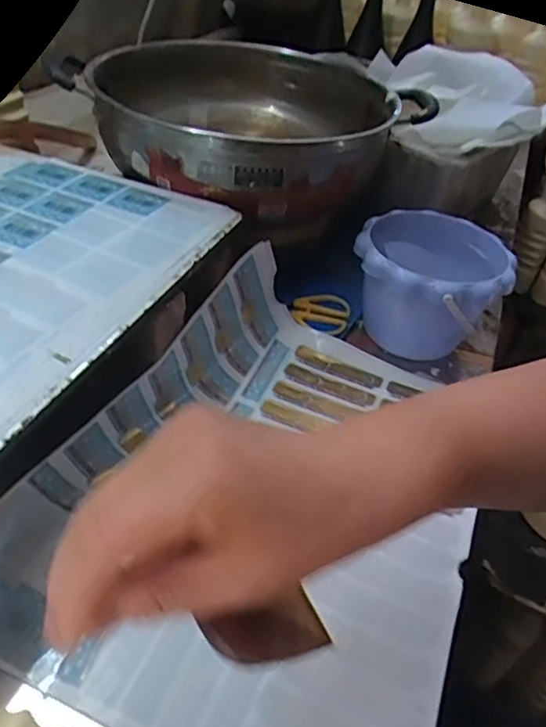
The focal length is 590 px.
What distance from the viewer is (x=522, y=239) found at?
3.957ft

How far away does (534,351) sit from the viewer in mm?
1181

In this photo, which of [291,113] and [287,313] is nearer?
[287,313]

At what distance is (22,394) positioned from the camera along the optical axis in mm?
356

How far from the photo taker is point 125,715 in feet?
1.125

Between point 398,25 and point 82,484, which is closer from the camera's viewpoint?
point 82,484

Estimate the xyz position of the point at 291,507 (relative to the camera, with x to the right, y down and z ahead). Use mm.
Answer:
(7, 51, 207)

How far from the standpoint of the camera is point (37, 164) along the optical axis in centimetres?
58.7

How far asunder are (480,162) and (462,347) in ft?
0.798

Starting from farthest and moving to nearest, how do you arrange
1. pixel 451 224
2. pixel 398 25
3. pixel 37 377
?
1. pixel 398 25
2. pixel 451 224
3. pixel 37 377

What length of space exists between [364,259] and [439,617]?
0.325 meters

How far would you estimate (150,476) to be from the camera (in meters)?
0.195

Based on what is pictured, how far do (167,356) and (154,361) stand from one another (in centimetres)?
1.6

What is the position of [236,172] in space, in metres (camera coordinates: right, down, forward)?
(-0.033, -0.172, 0.530)

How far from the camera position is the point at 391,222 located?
0.651 meters

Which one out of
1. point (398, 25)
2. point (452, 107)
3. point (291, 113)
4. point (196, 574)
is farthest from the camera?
point (398, 25)

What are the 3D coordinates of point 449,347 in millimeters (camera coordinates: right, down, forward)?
(182, -16, 606)

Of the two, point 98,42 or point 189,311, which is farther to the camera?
point 98,42

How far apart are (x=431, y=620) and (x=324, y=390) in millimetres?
234

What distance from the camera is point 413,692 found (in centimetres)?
37.2

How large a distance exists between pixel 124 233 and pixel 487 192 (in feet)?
1.724

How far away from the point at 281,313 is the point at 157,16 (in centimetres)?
87.3

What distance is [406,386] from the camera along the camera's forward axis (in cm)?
59.0
